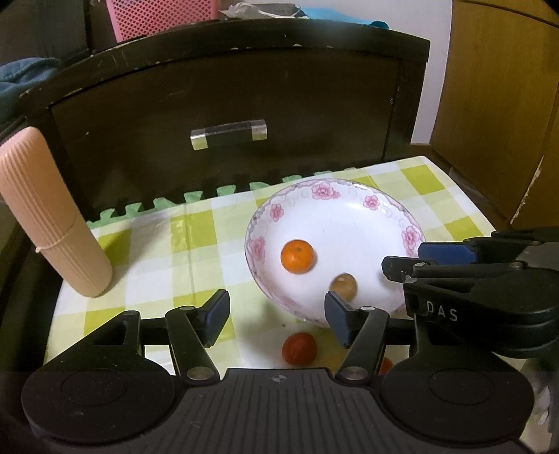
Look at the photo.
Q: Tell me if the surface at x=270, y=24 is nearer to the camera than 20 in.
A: yes
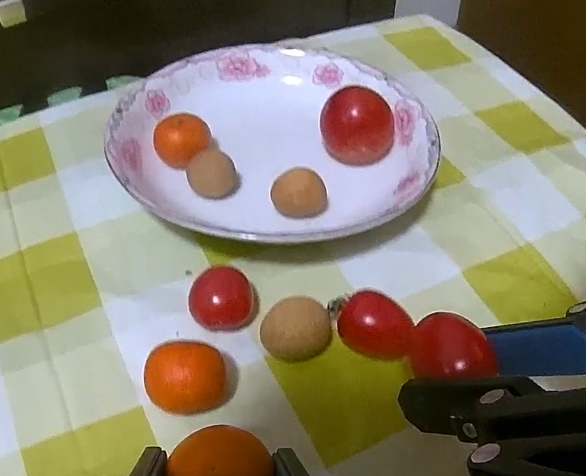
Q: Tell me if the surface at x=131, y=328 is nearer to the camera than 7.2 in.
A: no
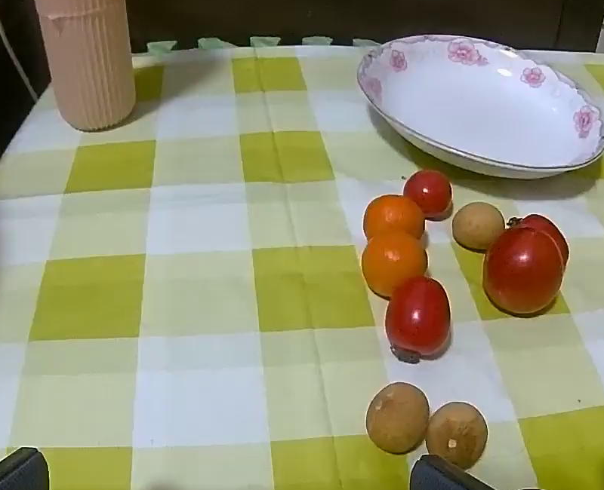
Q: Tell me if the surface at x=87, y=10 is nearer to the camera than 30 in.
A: yes
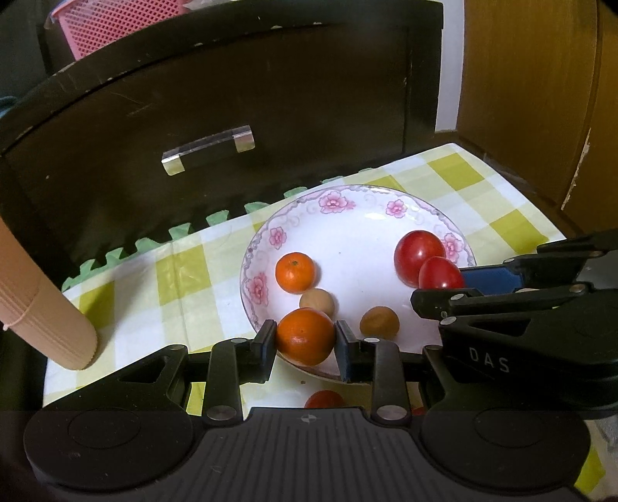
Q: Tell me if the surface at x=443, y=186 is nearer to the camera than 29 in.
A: yes
